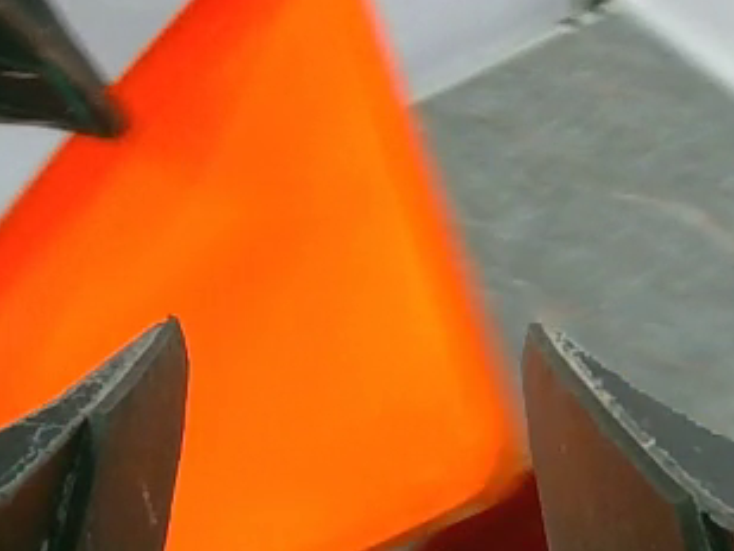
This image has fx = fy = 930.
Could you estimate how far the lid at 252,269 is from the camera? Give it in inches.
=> 11.5
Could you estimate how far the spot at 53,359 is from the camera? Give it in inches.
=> 14.6
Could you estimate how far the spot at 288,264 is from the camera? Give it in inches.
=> 11.0
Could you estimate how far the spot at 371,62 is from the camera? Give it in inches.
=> 10.5
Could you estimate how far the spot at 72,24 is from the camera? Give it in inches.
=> 28.2
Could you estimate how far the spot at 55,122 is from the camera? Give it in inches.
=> 14.2
